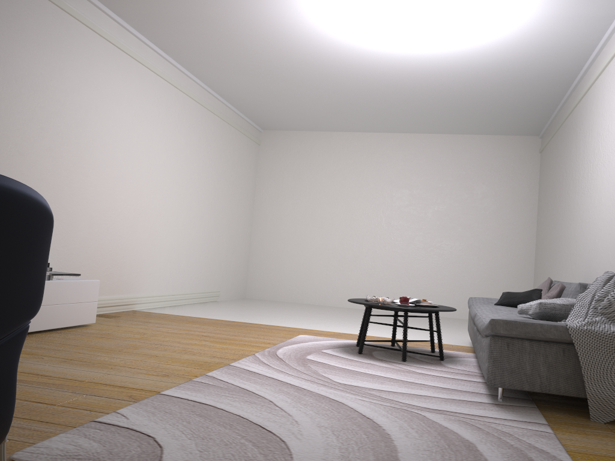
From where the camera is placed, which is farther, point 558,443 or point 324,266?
point 324,266

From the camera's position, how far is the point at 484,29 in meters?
5.34

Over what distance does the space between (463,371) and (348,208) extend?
5.92 m

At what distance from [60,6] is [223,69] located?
7.87 feet

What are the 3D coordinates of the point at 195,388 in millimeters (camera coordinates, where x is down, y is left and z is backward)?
(846, 715, -2857)

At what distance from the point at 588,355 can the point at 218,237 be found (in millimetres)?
6585

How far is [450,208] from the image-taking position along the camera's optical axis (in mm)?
9315

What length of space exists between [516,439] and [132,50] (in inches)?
222

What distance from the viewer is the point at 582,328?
2966 millimetres

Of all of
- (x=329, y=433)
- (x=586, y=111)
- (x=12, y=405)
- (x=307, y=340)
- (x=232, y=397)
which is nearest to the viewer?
(x=12, y=405)

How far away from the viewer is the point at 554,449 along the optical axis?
231 cm

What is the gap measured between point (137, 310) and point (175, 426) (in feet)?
15.1

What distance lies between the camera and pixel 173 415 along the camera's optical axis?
7.72 feet

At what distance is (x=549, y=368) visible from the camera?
302 cm

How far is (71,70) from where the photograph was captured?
16.9 feet

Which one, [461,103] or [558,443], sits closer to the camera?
[558,443]

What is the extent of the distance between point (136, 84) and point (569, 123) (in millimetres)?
5401

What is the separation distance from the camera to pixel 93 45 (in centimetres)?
542

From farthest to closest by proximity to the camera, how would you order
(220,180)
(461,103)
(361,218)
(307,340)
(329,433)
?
(361,218) > (220,180) > (461,103) > (307,340) > (329,433)

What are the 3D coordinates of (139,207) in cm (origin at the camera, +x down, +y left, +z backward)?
(-29, 228, -641)

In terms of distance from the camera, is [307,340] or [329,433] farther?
[307,340]

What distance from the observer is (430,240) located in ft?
30.7

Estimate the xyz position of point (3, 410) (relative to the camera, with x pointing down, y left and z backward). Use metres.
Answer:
(0.24, 0.43, -0.70)
